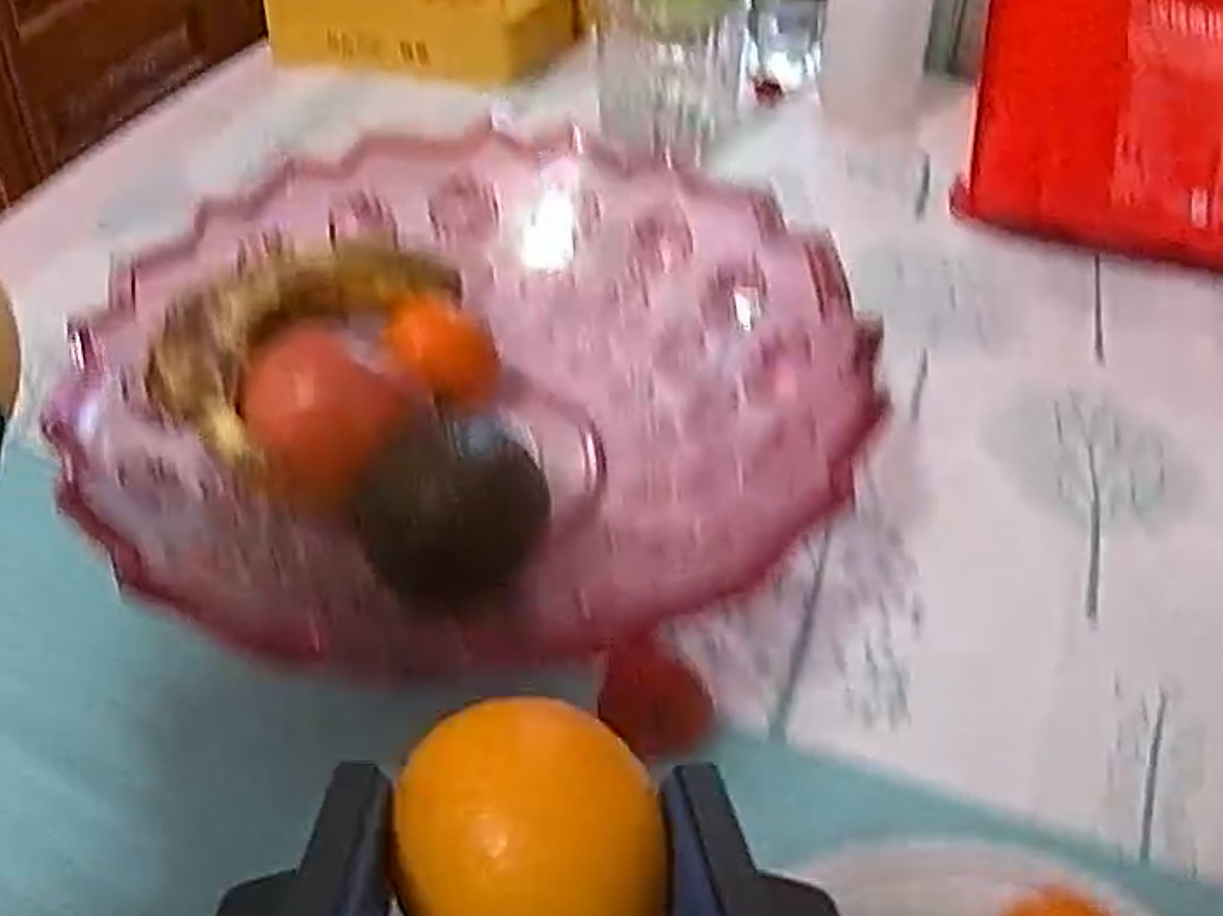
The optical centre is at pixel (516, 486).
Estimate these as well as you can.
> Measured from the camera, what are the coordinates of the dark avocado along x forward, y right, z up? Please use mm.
302, -22, 0
